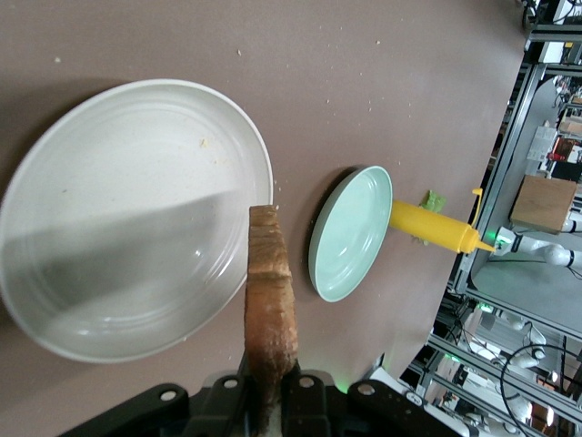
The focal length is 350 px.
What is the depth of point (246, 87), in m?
0.292
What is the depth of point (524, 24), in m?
1.014
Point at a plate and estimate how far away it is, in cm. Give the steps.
Position in the image: (124, 214)
Edge pixels: (82, 359), (178, 80)
Size in pixels = √((178 - 82)² + (359 - 80)²) = 295 px
Real size ≈ 19.0 cm
Distance = focal length × real size / size in pixels = 350 × 19.0 / 295 = 22.5 cm
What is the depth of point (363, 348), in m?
0.801
